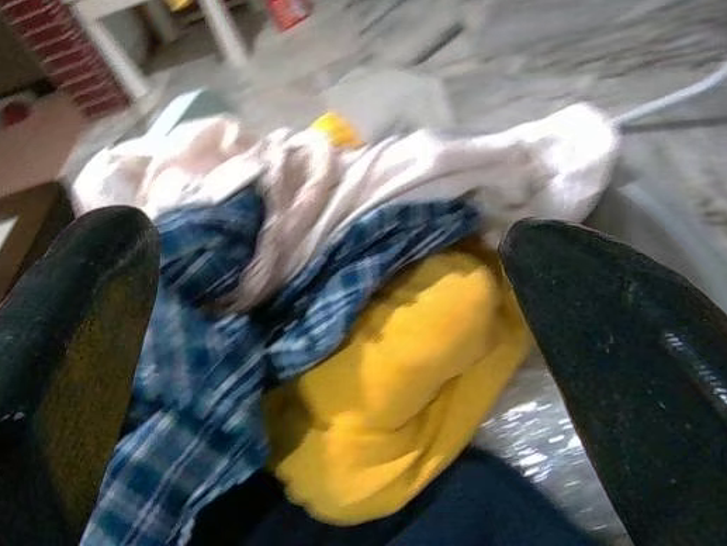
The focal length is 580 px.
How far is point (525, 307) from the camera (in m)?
0.100
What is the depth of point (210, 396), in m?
0.214
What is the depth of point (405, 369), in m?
0.238
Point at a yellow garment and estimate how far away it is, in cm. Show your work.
Pixel: (378, 418)
Edges: (352, 334), (460, 451)
Size in the image = √((460 − 352)² + (451 − 334)²) = 159 px
Actual size ≈ 6.5 cm
Depth = focal length × actual size ÷ size in the image = 580 × 6.5 ÷ 159 = 23.7 cm
